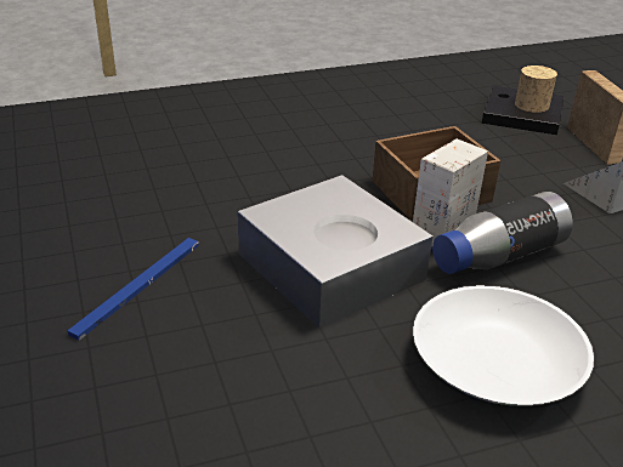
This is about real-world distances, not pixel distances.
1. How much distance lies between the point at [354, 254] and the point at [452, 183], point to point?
0.099 m.
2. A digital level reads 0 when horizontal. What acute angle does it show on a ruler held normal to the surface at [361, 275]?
0°.
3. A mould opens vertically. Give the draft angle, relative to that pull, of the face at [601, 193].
0°.
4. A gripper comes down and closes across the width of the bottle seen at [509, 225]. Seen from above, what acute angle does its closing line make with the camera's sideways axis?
58°.
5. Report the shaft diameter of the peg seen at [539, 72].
0.035 m.
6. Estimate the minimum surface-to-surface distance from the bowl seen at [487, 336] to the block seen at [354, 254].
0.036 m.
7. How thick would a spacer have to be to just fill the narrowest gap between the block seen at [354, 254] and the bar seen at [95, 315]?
0.034 m.
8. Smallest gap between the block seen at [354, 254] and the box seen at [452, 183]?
0.028 m.
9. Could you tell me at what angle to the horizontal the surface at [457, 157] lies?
0°.
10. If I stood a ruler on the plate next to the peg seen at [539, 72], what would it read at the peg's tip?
0.036 m.
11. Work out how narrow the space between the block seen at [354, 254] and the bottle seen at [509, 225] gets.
0.012 m.
